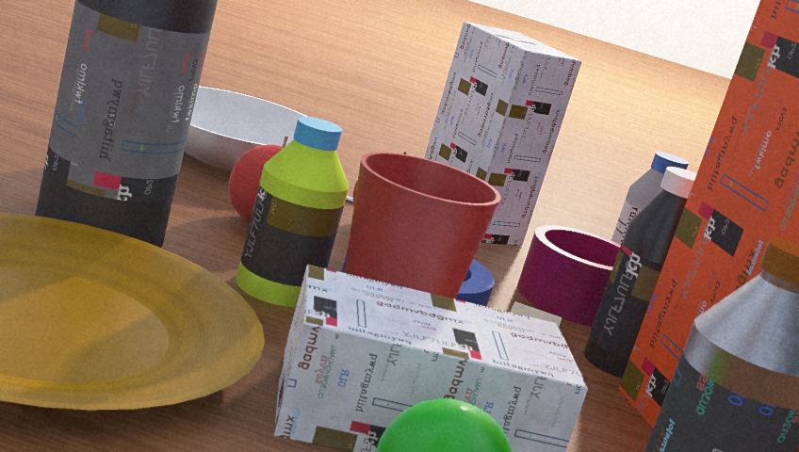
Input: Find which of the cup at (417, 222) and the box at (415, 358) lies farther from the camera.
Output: The cup
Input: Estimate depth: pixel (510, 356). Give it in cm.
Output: 61.2 centimetres
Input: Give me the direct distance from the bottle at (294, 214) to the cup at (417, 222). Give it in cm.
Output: 9.7 centimetres
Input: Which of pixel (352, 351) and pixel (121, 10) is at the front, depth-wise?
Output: Pixel (352, 351)
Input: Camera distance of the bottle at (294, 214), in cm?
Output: 74.5 centimetres
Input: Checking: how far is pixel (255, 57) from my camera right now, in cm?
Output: 153.2 centimetres
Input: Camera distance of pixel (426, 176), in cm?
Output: 76.7 centimetres
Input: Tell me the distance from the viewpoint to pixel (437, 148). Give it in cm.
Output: 105.6 centimetres
